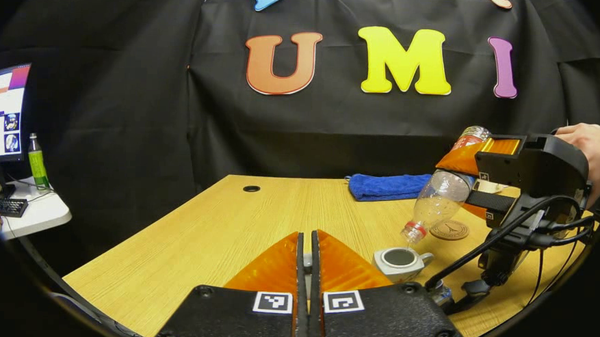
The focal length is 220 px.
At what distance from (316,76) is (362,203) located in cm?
53.4

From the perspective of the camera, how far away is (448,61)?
24.08 inches

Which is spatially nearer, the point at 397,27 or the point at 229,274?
the point at 229,274

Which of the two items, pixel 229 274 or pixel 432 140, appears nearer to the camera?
pixel 229 274

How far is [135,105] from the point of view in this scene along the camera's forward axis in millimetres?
614

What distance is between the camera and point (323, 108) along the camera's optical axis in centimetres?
75.3

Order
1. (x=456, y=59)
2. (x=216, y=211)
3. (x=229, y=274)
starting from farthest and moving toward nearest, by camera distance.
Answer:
1. (x=456, y=59)
2. (x=216, y=211)
3. (x=229, y=274)

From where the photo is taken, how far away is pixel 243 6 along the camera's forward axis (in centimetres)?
72.8

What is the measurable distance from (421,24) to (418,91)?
36.0cm

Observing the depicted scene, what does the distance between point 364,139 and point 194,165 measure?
28.01 inches

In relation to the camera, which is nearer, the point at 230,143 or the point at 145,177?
the point at 145,177

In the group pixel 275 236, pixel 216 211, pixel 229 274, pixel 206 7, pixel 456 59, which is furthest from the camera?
pixel 206 7

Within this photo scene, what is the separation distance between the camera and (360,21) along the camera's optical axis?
0.659 m

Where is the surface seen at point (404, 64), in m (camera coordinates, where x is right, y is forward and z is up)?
(0.391, 0.658, 0.430)

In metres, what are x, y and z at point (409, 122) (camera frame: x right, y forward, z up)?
(0.394, 0.699, 0.179)

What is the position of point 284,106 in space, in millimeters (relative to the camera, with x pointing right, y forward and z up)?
(-57, 778, 258)

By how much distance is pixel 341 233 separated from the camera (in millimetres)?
420

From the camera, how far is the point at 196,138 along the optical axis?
0.863 metres

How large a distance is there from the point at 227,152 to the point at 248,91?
30.1 centimetres

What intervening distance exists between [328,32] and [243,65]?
1.252 ft

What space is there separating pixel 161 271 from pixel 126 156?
0.609 meters

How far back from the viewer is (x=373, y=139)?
737 millimetres

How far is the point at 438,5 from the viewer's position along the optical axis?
1.830ft
